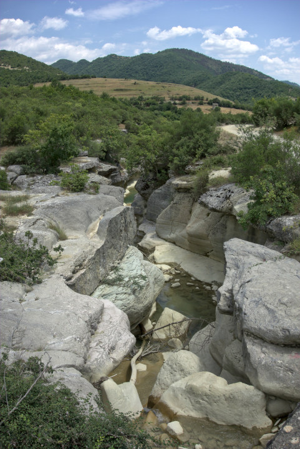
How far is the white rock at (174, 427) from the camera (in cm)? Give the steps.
Edge pixels: (166, 428), (183, 428)
True size ≈ 26.2 cm
Size in the image = 183 - 166 = 17 px
Focal length ≈ 350 px
Distance from the camera = focal length × true size / size in the image = 350 × 26.2 / 17 = 539.4 cm
